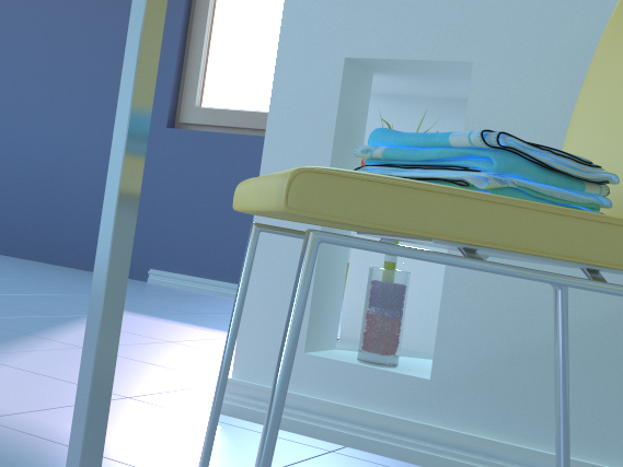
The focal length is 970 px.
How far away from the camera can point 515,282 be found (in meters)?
1.47

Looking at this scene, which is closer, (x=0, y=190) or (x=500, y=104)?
(x=500, y=104)

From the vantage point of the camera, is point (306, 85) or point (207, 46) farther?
point (207, 46)

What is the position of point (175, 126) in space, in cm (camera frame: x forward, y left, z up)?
(446, 63, 50)

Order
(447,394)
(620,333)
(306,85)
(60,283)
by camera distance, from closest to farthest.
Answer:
(620,333) → (447,394) → (306,85) → (60,283)

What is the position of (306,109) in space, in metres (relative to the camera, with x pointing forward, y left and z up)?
(1.63, 0.01, 0.21)

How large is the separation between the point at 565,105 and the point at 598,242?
2.14ft

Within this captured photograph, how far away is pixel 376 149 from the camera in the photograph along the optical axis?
0.98 metres

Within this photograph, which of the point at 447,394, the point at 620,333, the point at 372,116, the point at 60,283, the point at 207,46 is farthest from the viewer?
the point at 207,46

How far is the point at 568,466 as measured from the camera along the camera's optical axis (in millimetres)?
1211

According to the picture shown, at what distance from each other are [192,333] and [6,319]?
542 mm

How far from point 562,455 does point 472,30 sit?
66 centimetres

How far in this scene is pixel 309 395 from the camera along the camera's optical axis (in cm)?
160

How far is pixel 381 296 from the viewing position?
1.56 metres

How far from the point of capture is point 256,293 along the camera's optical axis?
1649 mm

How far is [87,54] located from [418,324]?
3.20 meters

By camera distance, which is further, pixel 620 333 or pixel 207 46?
pixel 207 46

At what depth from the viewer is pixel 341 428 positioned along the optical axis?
1.56 m

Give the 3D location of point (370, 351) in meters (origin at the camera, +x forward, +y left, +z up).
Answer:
(1.57, -0.09, -0.19)

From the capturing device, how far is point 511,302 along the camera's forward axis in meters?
1.47

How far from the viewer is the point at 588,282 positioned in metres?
0.84

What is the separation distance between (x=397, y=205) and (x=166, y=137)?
3.70 m

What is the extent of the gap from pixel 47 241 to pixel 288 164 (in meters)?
3.28
